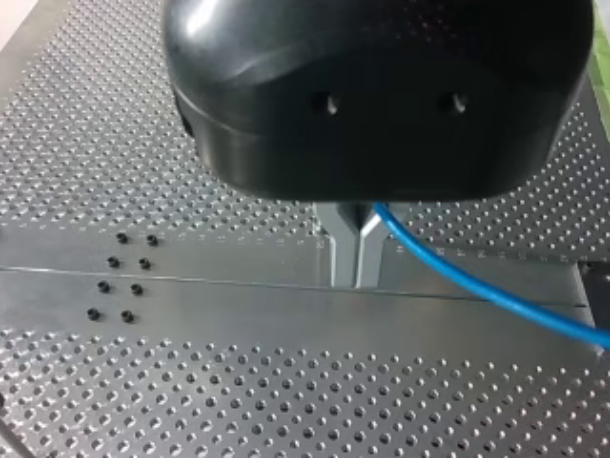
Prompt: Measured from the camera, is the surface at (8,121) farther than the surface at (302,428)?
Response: yes

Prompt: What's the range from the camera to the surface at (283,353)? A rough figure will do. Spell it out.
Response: four hundred ninety-four millimetres

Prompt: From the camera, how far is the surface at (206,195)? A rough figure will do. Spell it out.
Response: six hundred twenty-two millimetres

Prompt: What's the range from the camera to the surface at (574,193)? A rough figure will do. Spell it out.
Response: six hundred twenty-eight millimetres

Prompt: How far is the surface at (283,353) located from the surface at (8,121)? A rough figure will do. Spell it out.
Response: four hundred fifty-seven millimetres

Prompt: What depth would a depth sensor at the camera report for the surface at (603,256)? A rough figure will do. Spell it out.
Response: five hundred sixty-nine millimetres

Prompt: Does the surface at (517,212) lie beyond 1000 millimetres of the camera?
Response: no

